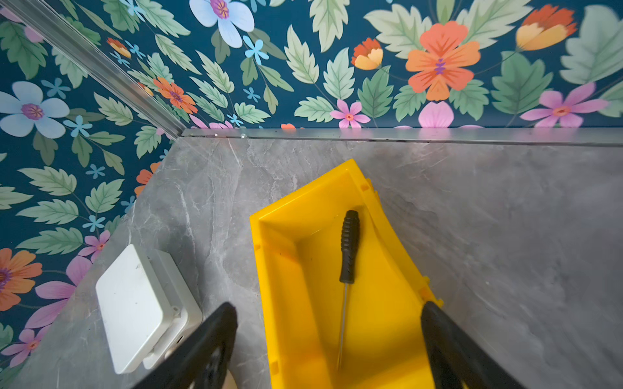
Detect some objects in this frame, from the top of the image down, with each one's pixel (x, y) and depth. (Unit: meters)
- black screwdriver: [350, 236]; 0.238 m
- yellow plastic bin: [296, 238]; 0.266 m
- white plastic box: [147, 308]; 0.247 m

